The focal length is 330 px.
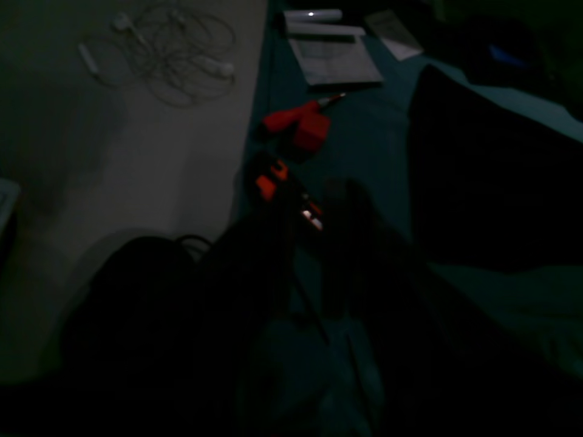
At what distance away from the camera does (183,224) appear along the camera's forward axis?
0.282 metres

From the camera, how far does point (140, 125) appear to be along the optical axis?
307mm

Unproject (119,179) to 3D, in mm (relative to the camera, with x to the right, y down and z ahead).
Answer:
(-140, -32, 283)

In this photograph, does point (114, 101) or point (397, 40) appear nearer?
point (114, 101)

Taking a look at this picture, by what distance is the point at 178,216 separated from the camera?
0.284m

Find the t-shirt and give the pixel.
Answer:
(498,182)

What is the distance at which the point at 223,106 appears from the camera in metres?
0.340

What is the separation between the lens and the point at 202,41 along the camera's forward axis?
36.6 centimetres

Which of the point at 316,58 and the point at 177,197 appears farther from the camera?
the point at 316,58

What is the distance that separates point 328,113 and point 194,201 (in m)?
0.182

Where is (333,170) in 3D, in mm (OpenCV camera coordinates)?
(46, -50, 348)

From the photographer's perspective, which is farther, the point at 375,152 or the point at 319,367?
the point at 375,152

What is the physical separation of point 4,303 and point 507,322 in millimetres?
421

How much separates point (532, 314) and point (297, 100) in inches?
13.49

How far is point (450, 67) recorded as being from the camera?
1.523 ft

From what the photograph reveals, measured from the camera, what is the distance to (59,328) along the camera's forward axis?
9.13 inches

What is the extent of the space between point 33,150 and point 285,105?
0.224 metres

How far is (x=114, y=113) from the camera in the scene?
0.306m
